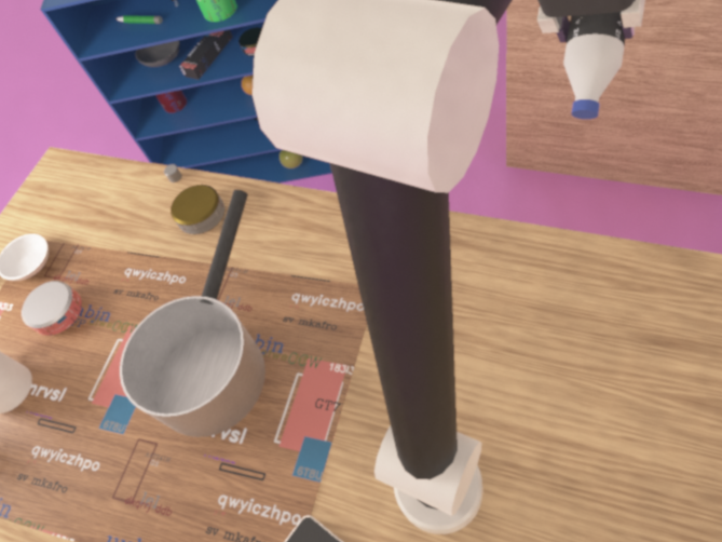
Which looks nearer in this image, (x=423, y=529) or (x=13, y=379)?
(x=423, y=529)

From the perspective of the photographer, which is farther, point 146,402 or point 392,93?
point 146,402

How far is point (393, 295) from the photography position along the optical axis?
367 millimetres

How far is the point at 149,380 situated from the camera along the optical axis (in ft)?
2.894

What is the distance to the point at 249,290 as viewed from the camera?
3.152 feet

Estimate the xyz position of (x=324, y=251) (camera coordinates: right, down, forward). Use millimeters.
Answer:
(-57, -31, 975)

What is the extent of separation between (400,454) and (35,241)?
0.820m

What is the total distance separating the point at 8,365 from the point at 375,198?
81.5 centimetres

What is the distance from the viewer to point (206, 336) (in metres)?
0.928

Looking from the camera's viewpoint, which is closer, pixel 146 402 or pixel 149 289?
pixel 146 402

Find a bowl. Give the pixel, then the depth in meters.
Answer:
[23,257], 1.087 meters

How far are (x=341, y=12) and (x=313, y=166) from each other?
185.9cm

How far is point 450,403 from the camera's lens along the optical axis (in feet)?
1.649

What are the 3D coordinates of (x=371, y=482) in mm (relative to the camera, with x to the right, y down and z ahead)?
(14, 264, 773)

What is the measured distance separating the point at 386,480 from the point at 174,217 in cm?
59.9

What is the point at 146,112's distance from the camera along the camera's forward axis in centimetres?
194.5

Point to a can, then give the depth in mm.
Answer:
[198,208], 1026 mm

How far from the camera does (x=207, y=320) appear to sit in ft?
2.974

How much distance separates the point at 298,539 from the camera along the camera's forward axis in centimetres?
74.5
